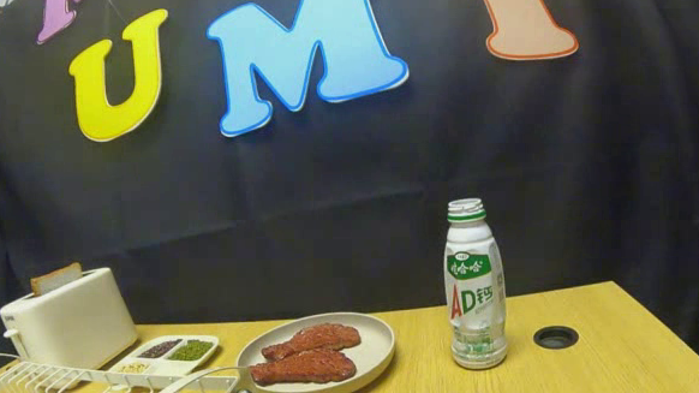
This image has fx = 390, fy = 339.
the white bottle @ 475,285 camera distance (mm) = 343
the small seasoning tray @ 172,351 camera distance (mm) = 508
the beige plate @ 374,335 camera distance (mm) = 467
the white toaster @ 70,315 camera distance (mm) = 462
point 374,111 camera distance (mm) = 577
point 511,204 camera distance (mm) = 538
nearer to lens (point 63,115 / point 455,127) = point 455,127
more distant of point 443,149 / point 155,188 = point 155,188
